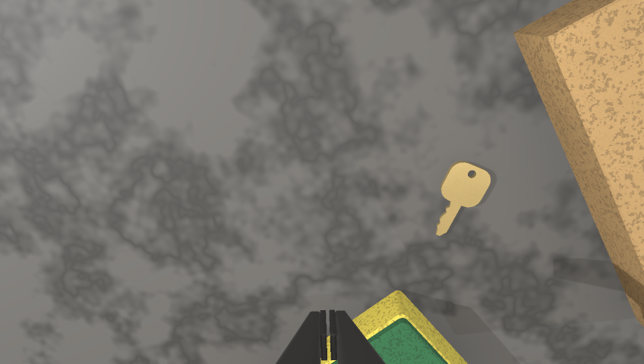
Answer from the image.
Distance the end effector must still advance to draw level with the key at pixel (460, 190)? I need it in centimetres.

Around 7.9 cm forward.

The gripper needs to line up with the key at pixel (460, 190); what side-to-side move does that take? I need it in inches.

My estimate is 2.6 in to the right.

